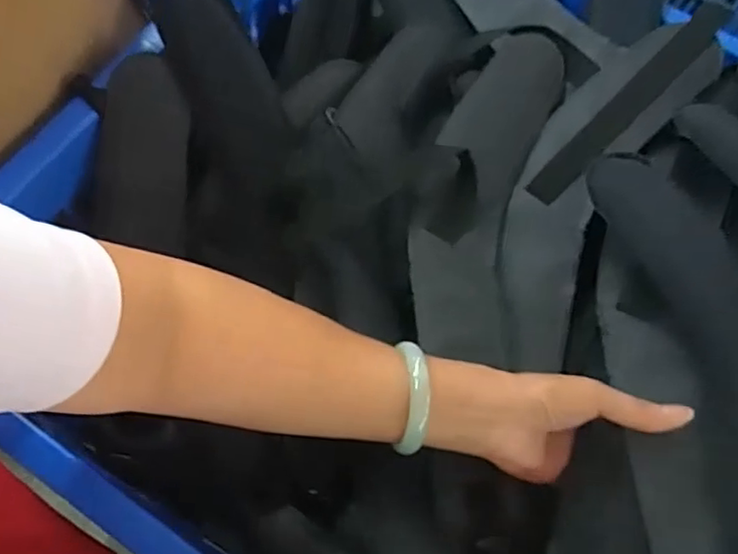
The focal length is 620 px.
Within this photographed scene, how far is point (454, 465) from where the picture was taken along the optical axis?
1.426 ft

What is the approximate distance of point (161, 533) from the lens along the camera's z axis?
0.365 metres

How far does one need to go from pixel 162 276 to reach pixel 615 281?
1.069ft

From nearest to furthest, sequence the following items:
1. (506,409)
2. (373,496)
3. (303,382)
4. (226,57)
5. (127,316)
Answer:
1. (127,316)
2. (303,382)
3. (506,409)
4. (373,496)
5. (226,57)

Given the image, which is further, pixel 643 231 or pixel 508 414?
pixel 643 231

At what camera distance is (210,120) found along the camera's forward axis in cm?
48.6

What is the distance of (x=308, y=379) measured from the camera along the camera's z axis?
357 mm

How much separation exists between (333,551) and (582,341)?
249 millimetres

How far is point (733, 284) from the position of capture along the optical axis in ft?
1.488

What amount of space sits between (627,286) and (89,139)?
0.425m

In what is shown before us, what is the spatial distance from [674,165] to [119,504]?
47.0cm

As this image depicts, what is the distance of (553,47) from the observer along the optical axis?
56.8cm

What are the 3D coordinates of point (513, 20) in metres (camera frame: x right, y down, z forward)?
(0.124, -0.223, 0.573)

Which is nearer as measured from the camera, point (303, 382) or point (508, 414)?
point (303, 382)

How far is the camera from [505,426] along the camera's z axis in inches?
15.63

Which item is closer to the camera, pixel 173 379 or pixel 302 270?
pixel 173 379

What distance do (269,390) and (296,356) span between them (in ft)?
0.081

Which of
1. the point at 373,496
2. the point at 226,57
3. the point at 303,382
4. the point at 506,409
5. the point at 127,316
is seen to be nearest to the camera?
the point at 127,316

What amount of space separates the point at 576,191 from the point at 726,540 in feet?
0.863

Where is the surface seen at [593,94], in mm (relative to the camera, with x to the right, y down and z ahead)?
(186, -151, 551)

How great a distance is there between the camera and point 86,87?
48.5 cm

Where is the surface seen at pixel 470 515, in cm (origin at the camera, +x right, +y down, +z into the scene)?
(6.9, 16.4, 42.2)

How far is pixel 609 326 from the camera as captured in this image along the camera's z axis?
472mm
